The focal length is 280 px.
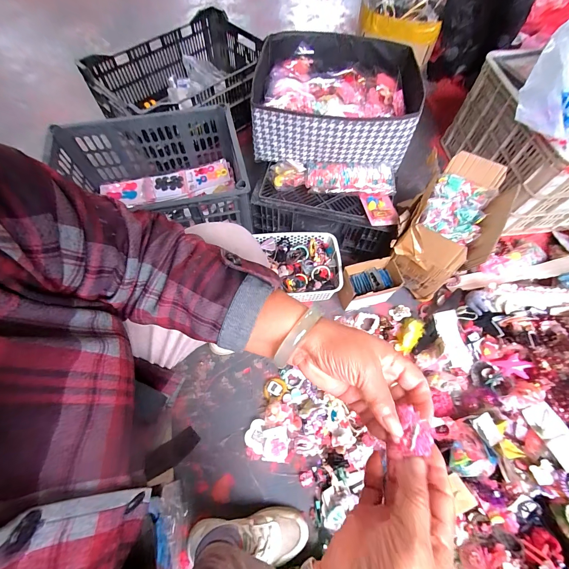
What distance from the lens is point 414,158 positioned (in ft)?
3.494

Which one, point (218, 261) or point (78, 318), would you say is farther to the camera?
point (218, 261)

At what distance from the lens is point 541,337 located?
723 mm

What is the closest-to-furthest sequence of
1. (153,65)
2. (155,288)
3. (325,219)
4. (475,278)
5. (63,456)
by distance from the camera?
(63,456), (155,288), (325,219), (475,278), (153,65)

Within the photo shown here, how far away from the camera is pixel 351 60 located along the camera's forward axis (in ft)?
2.766

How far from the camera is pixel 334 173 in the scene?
75.3 centimetres

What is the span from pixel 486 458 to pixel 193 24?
1744 mm

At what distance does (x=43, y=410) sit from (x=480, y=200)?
920 millimetres

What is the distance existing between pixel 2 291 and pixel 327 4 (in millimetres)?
2311

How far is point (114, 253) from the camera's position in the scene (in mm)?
237

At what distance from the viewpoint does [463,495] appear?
58.6 cm

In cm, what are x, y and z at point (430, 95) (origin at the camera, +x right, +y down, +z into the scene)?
(70.4, -90.9, 136.1)

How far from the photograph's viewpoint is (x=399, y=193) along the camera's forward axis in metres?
1.094

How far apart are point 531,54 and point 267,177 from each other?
3.011 feet

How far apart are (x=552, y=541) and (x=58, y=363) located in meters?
0.957

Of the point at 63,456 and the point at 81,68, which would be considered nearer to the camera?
the point at 63,456

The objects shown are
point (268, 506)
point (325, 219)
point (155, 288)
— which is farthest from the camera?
point (325, 219)

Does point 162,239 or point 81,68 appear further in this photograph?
point 81,68

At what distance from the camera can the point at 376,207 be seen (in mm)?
742

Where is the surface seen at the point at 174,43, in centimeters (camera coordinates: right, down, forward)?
(-45.9, -100.6, 118.1)

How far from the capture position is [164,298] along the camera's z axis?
0.903 ft

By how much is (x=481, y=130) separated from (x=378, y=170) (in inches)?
20.02

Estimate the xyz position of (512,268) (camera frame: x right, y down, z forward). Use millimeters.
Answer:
(676, -49, 838)
